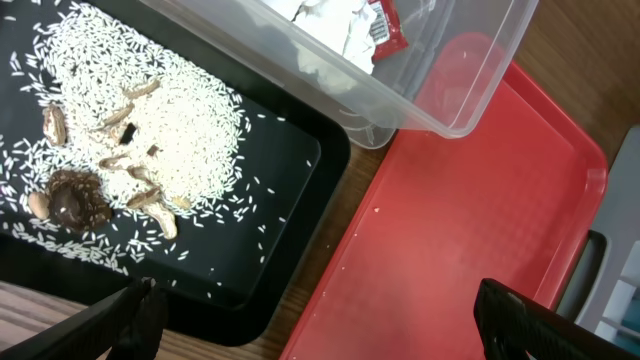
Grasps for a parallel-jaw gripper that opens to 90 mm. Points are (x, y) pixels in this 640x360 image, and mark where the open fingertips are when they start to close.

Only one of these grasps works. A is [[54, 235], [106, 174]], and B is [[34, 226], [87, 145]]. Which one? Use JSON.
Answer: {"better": "A", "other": "slips"}

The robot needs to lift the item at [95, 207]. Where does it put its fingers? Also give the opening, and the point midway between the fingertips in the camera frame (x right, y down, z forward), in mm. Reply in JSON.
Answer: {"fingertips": [[34, 226], [117, 182]], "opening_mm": 58, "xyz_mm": [-170, 16, 224]}

